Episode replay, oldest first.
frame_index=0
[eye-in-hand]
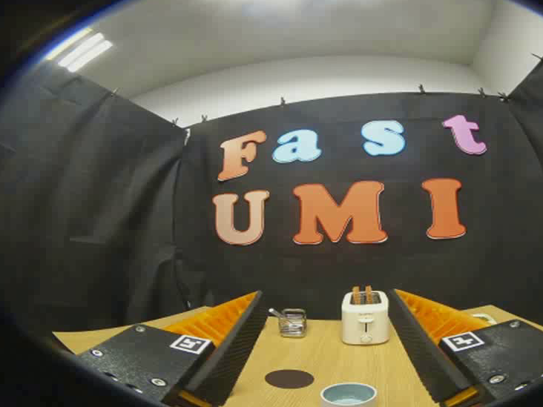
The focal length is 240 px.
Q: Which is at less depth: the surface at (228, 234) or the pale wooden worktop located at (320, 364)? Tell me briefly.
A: The pale wooden worktop located at (320, 364) is in front.
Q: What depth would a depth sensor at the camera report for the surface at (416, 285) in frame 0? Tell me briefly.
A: About 71.4cm from the camera.
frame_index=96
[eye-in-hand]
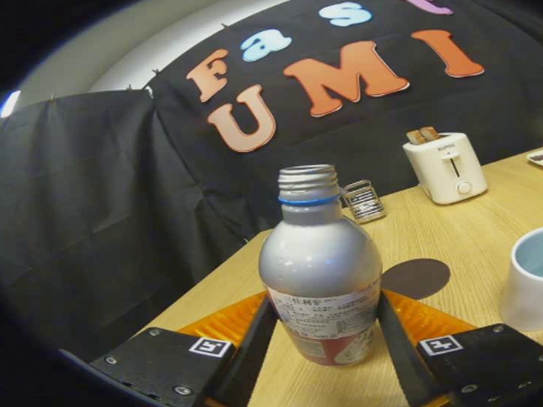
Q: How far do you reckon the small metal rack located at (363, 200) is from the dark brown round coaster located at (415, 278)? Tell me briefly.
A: approx 27.9cm
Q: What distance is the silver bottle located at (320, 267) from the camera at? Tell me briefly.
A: The depth is 9.7cm.
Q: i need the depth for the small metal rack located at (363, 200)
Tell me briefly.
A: Looks like 49.0cm.
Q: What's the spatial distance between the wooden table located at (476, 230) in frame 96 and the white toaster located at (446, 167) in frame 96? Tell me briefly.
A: Roughly 17.0cm.
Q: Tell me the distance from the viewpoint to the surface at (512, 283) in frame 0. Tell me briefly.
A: That's 52.2cm.
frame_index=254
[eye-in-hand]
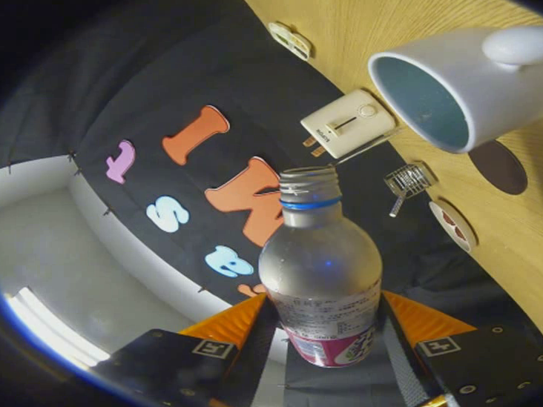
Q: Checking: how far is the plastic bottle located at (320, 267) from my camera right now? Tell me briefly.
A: About 9.7cm.
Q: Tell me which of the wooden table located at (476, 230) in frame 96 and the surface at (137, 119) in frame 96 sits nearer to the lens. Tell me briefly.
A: Looks like the wooden table located at (476, 230) in frame 96.
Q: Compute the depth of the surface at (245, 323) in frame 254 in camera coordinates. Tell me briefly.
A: Around 10.2cm.
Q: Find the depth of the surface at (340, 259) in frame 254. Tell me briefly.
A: 9.7cm from the camera.
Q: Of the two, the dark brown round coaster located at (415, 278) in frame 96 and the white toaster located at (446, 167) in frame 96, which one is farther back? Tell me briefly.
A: That's the white toaster.
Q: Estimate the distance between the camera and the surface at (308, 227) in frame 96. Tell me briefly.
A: Roughly 10.5cm from the viewpoint.
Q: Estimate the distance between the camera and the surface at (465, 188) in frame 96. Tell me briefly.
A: Looks like 33.7cm.
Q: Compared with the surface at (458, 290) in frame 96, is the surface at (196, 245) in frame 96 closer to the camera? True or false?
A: false
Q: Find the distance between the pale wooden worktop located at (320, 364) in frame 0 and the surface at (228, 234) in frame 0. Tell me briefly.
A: Looks like 75.2cm.
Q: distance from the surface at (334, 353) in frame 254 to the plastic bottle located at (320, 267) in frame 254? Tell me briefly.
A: 6.9cm
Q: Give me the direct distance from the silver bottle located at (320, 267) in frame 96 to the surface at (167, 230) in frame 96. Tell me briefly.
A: It comes to 103.2cm.
